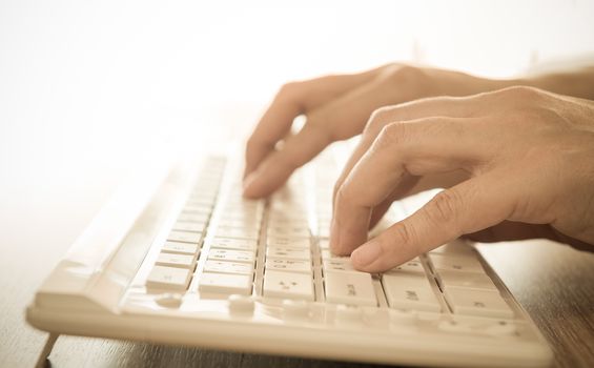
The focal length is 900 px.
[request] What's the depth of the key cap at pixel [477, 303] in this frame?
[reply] 22.5 cm
